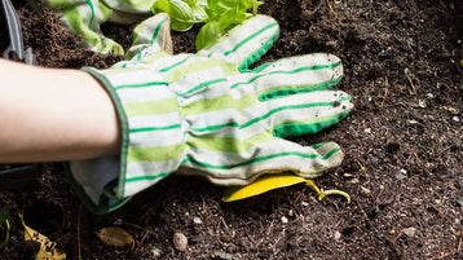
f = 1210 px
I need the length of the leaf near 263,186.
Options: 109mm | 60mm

60mm

